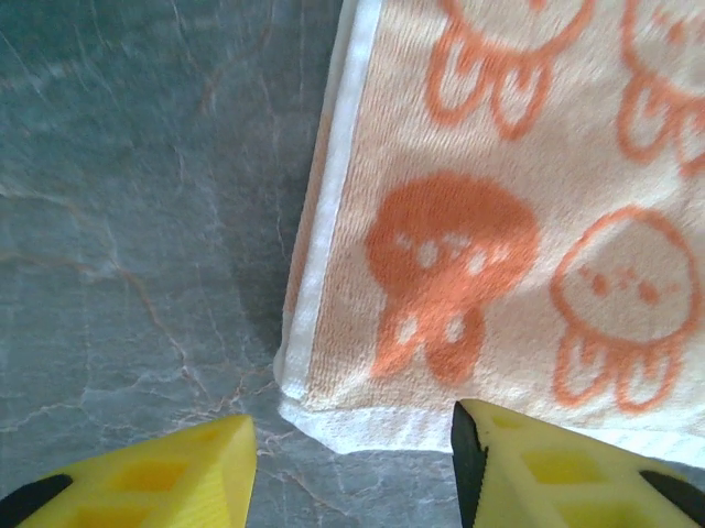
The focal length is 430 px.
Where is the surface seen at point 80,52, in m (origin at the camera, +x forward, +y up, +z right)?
(0.112, 0.056, -0.070)

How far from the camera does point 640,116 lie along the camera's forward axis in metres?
0.136

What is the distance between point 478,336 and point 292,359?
0.179 feet

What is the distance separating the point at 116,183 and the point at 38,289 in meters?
0.037

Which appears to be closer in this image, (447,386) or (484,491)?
(484,491)

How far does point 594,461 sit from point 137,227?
11.8 cm

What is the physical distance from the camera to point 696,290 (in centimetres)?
14.1

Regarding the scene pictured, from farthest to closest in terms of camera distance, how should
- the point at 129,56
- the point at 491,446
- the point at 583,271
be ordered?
1. the point at 583,271
2. the point at 129,56
3. the point at 491,446

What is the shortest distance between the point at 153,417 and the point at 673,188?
0.590 feet

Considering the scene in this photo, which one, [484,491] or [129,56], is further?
[129,56]

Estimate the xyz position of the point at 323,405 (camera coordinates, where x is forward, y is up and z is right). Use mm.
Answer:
(119, -39, -7)

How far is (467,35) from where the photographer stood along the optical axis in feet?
0.399

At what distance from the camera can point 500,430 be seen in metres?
0.072

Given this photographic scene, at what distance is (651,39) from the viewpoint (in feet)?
0.435

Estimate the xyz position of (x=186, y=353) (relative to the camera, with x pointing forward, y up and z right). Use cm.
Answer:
(12.8, -2.6, -4.8)

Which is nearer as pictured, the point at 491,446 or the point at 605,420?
the point at 491,446

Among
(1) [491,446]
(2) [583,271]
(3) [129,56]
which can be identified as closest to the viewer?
(1) [491,446]

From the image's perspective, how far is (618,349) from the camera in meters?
0.133

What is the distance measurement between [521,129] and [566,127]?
0.052 ft

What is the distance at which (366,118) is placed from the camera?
0.391ft

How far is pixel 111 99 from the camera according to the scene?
4.53 inches

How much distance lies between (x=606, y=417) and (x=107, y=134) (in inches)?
6.63

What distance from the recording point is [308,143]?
0.406 feet
